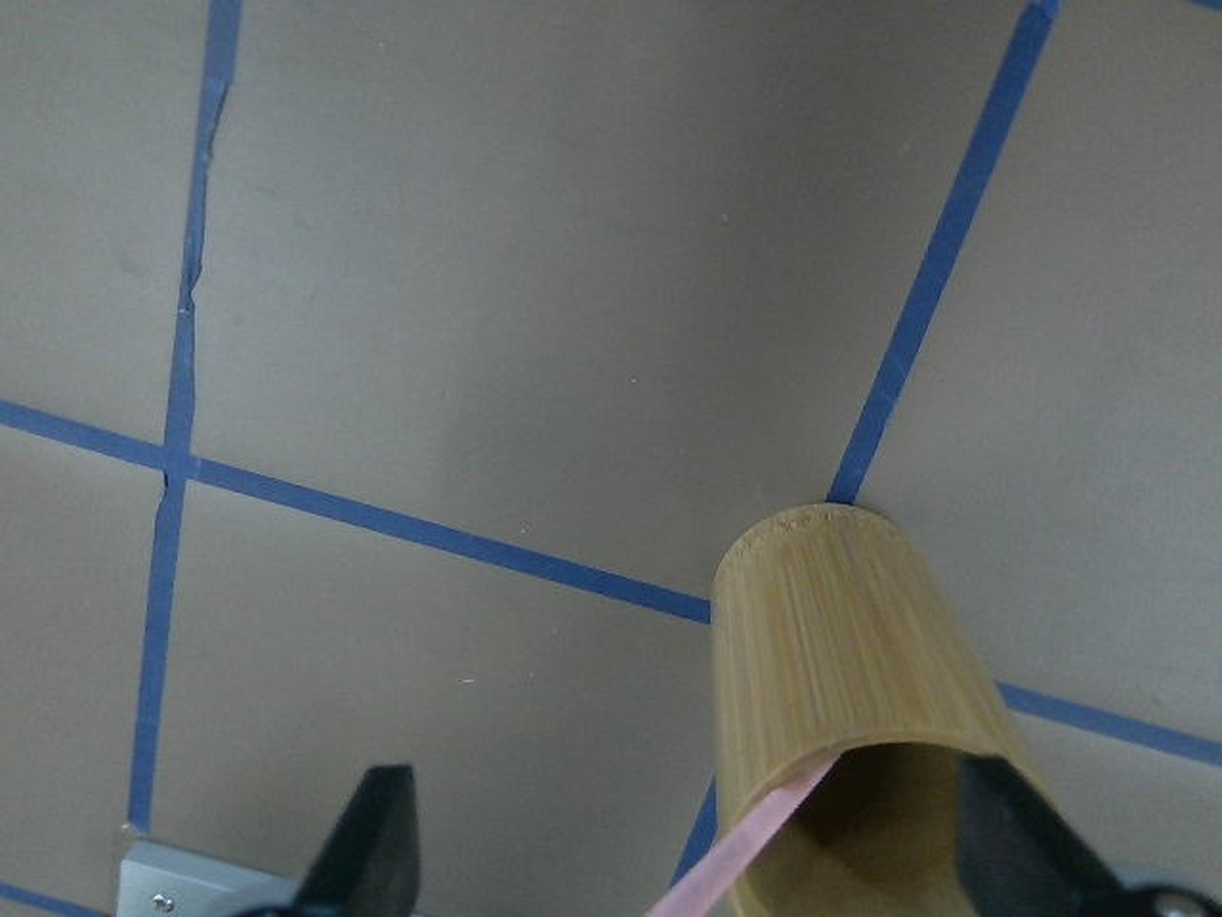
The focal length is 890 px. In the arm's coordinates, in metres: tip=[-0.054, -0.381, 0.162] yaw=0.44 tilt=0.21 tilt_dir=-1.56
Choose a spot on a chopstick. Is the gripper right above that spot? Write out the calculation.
Chopstick: at (736, 862)
Spot straight below the gripper: (687, 485)
Offset right in the image ~ 0.011 m
Offset up in the image ~ -0.025 m
Image right, in the arm's axes = (cos(yaw), sin(yaw)) = (cos(0.44), sin(0.44)) = (0.905, 0.426)
Image up, in the arm's axes = (-sin(yaw), cos(yaw)) = (-0.426, 0.905)
Move = offset right * image right + offset up * image up = 0.011 * (0.905, 0.426) + (-0.025) * (-0.426, 0.905) = (0.021, -0.018) m
New position = tip + move = (-0.054, -0.381) + (0.021, -0.018) = (-0.033, -0.399) m
Length of the move = sqrt(0.021**2 + (-0.018)**2) = 0.028 m
Lined up (within 0.02 m)? 0.028 >= 0.02, so no
